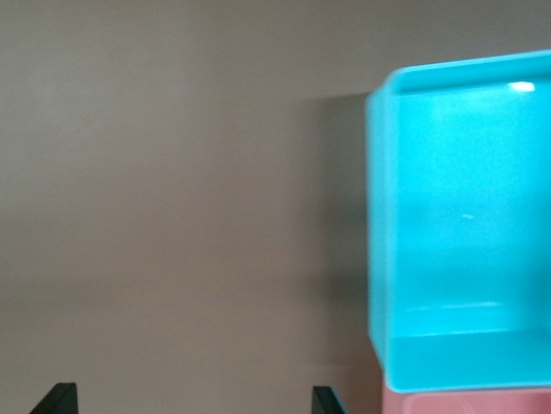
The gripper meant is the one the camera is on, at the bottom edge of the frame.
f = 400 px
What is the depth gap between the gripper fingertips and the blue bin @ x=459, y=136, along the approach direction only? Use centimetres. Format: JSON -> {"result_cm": 30.0}
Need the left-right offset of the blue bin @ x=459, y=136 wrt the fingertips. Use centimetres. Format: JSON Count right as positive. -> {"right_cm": 27.9}
